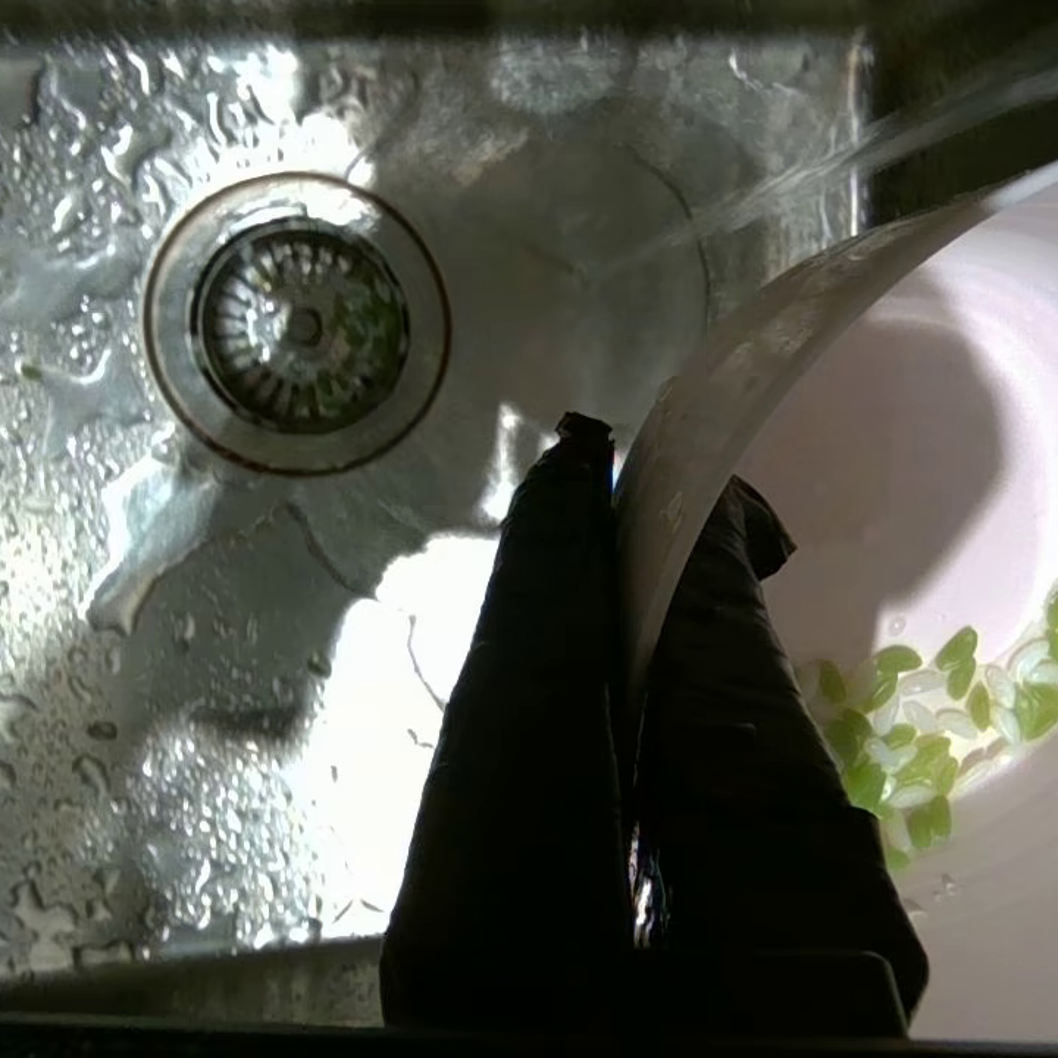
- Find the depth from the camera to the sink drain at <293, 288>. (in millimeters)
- 373 mm or so.
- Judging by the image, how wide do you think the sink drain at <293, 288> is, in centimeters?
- Around 11.5 cm, I'd say.
